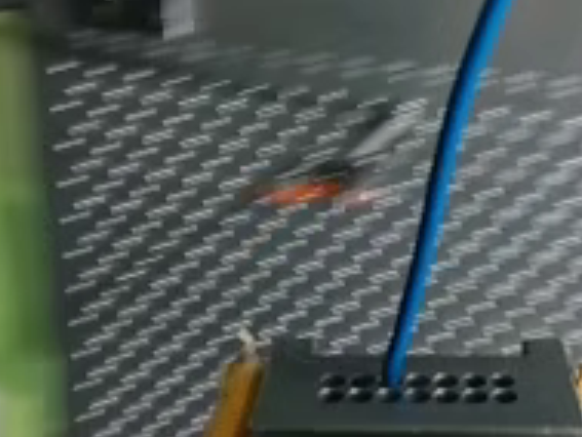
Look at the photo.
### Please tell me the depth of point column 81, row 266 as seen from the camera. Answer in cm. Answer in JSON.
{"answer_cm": 52.5}

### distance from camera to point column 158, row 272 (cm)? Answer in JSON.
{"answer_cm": 51.3}

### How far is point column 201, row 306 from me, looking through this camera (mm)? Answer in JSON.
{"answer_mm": 511}

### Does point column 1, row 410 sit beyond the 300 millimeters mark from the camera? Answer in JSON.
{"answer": true}

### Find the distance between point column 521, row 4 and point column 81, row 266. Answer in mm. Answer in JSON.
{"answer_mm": 273}

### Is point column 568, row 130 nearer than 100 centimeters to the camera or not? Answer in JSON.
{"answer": true}

